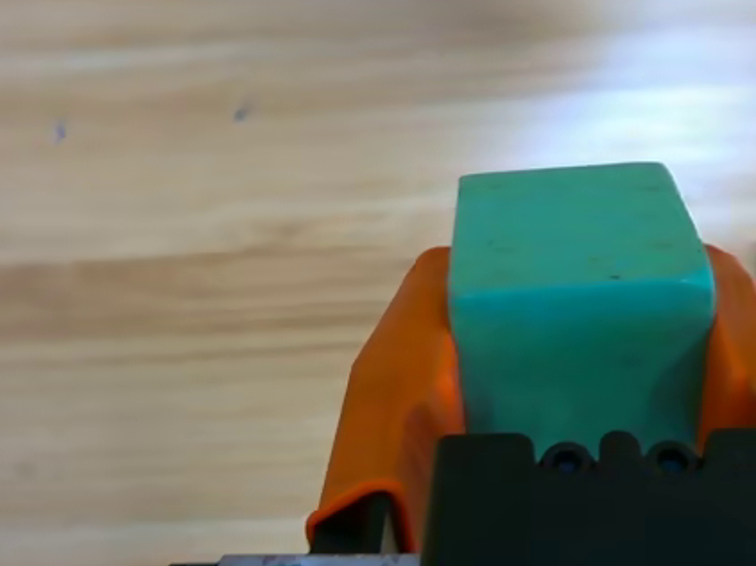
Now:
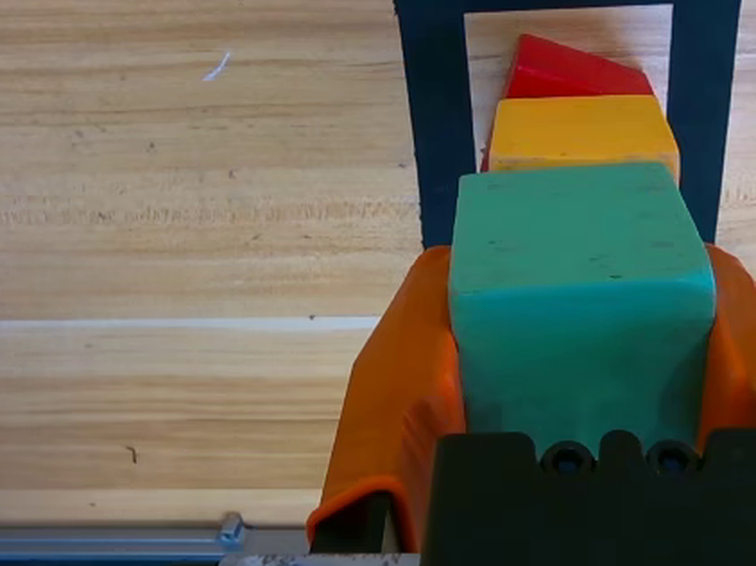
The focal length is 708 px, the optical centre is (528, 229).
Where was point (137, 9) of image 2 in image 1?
hidden
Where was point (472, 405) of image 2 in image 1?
on the gripper
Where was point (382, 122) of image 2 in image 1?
hidden
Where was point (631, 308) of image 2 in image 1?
moved
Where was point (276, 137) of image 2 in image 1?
hidden
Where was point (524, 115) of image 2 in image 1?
out of view
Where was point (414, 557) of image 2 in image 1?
on the gripper
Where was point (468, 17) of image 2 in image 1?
out of view
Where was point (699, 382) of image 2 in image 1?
on the gripper
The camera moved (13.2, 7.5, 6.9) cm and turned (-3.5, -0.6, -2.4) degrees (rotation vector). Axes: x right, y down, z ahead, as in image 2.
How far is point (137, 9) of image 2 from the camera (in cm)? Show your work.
In image 1: hidden, so can't triangulate
Depth by eye ≈ 21.3 cm
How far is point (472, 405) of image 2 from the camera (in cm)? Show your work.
In image 1: it moves with the camera, so can't triangulate
Depth by eye ≈ 11.5 cm
